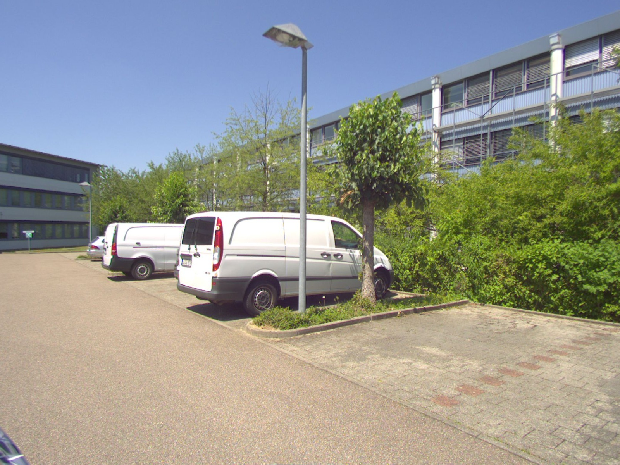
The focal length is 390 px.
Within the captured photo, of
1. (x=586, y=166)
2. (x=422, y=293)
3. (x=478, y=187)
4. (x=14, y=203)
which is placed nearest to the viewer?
(x=586, y=166)

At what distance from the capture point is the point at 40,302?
8368 mm

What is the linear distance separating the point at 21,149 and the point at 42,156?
9.44ft

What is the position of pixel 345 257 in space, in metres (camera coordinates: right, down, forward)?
(0.74, 0.50, 8.16)

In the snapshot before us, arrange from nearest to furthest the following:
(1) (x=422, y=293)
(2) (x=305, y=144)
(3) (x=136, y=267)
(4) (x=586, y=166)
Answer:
(2) (x=305, y=144) → (4) (x=586, y=166) → (1) (x=422, y=293) → (3) (x=136, y=267)

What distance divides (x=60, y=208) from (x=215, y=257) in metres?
44.7

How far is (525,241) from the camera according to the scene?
912cm

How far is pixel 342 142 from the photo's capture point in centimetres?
714

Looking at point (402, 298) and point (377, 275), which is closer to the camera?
point (377, 275)

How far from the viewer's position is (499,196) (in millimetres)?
10040

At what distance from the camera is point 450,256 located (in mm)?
9060

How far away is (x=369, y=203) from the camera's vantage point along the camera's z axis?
709cm

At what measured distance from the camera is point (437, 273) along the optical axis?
939 centimetres

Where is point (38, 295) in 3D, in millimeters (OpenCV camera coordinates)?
(-6945, 1563, 9556)

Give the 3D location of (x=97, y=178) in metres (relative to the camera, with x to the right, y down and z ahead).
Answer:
(-21.68, -5.42, 38.49)

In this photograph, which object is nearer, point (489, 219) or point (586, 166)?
point (586, 166)

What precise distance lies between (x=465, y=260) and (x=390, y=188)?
3.40 metres

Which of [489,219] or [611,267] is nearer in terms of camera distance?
[611,267]

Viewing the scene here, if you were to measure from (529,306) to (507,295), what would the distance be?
0.43m

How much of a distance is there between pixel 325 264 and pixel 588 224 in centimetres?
503

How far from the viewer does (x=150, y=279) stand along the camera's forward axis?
512 inches

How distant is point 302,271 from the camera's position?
7366mm

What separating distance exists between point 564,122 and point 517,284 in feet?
10.5
